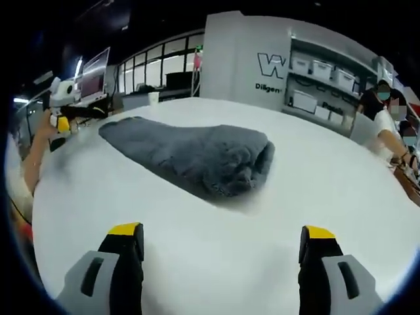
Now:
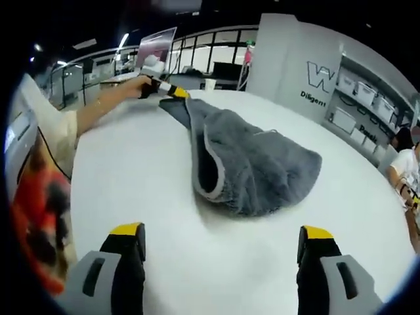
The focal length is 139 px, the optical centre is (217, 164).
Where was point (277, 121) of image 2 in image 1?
[224, 118]
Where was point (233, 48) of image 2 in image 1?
[183, 57]
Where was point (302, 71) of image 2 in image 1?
[253, 64]
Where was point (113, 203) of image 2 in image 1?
[53, 248]
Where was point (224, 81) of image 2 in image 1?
[178, 90]
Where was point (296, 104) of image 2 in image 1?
[252, 97]
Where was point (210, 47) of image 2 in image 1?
[161, 60]
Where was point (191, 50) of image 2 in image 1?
[143, 66]
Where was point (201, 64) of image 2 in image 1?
[153, 79]
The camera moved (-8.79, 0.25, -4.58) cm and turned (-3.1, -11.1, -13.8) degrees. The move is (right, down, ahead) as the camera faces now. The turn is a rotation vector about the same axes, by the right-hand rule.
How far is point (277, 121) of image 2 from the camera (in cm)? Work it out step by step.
Same point in image 1: (224, 118)
Lens distortion: too large to triangulate
Depth ≈ 53.1 cm
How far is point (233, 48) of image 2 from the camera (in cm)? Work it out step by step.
Same point in image 1: (183, 57)
Lens distortion: too large to triangulate
Depth ≈ 292.8 cm
